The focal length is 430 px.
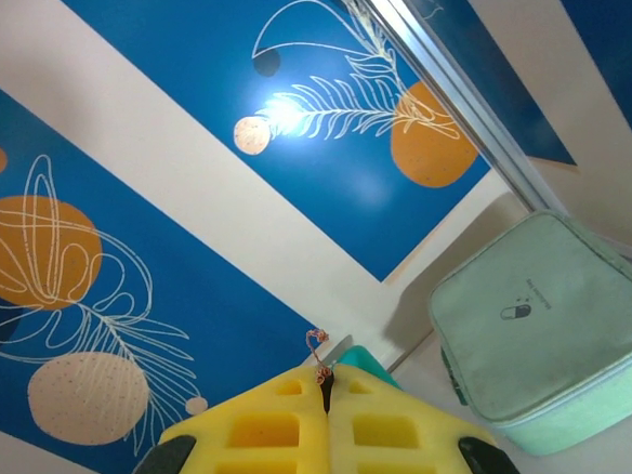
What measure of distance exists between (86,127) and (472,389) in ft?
1.84

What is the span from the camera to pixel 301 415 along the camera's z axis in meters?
0.07

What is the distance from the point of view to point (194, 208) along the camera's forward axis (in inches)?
23.09

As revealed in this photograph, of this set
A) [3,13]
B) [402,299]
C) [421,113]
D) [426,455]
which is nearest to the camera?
[426,455]

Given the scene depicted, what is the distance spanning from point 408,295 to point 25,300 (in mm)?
566

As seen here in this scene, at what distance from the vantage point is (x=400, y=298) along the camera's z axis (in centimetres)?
70.9

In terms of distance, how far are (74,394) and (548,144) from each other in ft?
2.50

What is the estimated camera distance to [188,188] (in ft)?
1.89

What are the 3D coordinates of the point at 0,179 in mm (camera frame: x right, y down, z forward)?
(-388, -71, 524)

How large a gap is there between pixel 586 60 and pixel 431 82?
235 mm

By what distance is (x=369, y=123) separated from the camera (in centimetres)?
60.1

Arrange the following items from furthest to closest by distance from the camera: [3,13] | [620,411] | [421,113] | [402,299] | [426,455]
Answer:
[402,299], [421,113], [3,13], [620,411], [426,455]

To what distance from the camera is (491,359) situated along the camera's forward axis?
497 millimetres

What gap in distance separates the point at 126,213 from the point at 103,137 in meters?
0.10

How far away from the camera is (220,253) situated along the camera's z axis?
61.6cm

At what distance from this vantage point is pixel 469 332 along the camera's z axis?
1.795ft

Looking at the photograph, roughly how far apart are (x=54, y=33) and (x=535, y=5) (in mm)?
508

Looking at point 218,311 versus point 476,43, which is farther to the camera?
point 218,311

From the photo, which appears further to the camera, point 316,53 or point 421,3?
point 316,53

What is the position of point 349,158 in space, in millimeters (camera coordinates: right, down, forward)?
(47, -112, 610)

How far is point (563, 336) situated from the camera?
45.0 centimetres

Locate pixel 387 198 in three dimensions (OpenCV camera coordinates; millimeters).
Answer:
(109, -58, 644)

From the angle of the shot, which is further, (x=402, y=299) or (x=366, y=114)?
(x=402, y=299)
